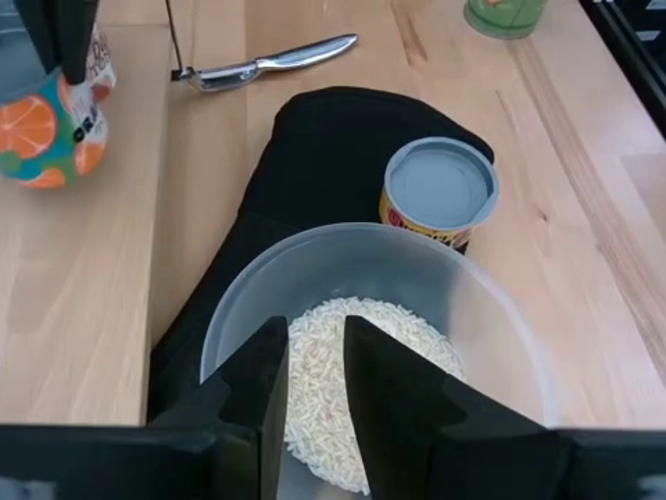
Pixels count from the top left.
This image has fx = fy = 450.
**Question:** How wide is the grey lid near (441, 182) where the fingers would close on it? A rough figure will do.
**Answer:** 6 cm

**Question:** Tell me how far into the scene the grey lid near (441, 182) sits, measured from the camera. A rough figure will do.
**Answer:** 27 cm

